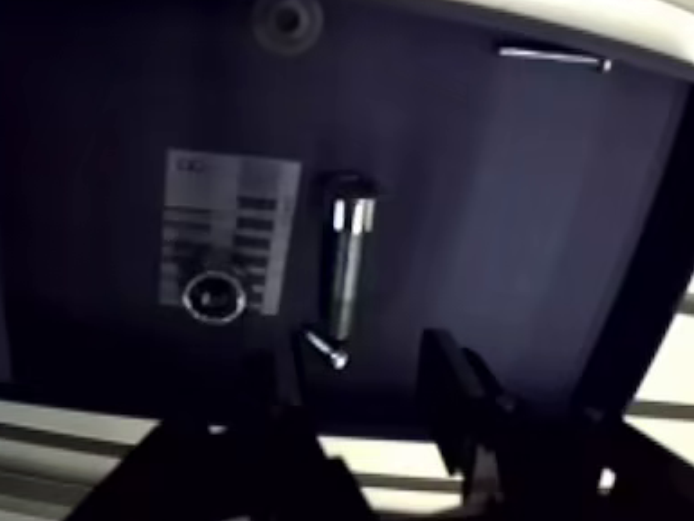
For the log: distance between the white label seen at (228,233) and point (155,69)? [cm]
5.1 cm

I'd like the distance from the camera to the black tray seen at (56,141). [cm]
17.3 cm

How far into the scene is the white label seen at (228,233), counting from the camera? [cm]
19.3 cm

